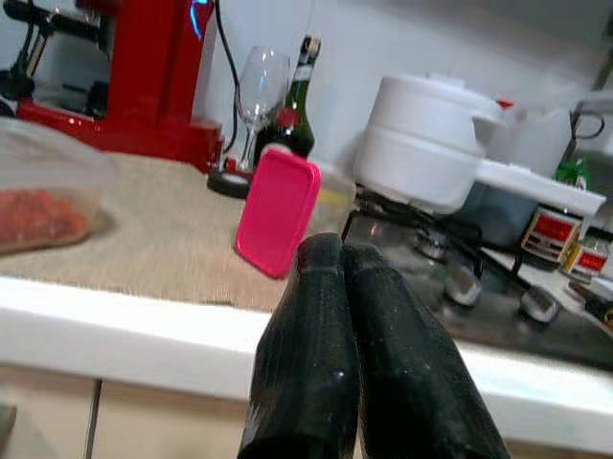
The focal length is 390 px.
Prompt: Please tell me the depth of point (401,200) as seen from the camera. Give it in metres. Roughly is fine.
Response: Around 0.57 metres.

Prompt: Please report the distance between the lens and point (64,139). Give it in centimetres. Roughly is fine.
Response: About 30 centimetres.

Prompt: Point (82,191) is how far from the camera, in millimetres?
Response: Depth: 231 millimetres.

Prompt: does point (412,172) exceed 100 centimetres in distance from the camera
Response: No.

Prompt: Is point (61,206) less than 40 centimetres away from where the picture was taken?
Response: Yes.

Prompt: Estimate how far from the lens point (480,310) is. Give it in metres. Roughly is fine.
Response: Somewhere near 0.32 metres.

